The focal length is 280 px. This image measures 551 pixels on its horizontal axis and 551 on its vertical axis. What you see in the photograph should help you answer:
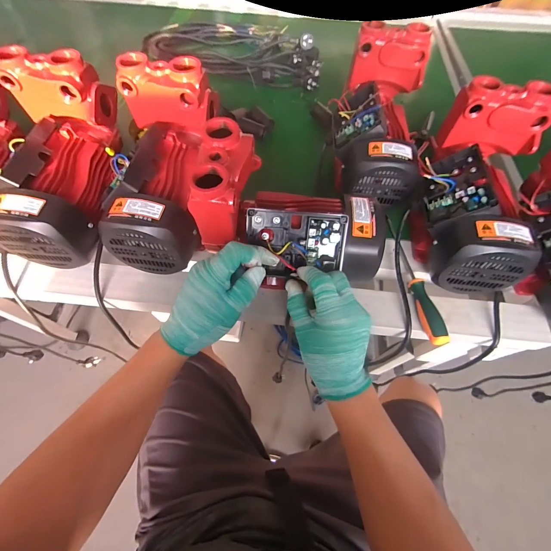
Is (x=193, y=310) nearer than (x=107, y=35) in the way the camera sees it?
Yes

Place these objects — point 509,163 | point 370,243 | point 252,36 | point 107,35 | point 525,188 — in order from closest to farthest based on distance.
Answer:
point 370,243 < point 525,188 < point 509,163 < point 252,36 < point 107,35

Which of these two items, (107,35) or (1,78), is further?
(107,35)

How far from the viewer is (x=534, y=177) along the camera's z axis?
453 millimetres

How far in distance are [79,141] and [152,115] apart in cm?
12.3

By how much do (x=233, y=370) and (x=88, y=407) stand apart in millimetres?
865

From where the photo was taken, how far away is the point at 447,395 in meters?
1.034

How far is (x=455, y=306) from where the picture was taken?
44.9 cm

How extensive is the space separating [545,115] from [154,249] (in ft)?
1.830

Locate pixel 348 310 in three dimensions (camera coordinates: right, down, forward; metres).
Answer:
(0.079, 0.038, 0.305)

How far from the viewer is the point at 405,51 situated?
1.487ft

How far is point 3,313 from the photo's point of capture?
791 millimetres

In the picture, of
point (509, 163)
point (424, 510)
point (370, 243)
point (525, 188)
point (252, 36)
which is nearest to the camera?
point (424, 510)

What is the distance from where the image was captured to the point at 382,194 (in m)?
0.478

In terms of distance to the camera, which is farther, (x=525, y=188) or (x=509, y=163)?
(x=509, y=163)

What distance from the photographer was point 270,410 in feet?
3.346

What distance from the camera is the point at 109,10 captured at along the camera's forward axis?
5.703 ft

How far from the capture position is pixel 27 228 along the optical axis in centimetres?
35.9

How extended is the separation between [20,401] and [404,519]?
1585mm

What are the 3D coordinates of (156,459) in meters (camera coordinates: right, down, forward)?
(-0.205, 0.318, 0.487)

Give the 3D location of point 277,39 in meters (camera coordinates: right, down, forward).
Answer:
(0.005, -0.650, 0.777)

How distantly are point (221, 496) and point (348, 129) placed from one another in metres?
0.617

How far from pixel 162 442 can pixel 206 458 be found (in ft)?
0.275
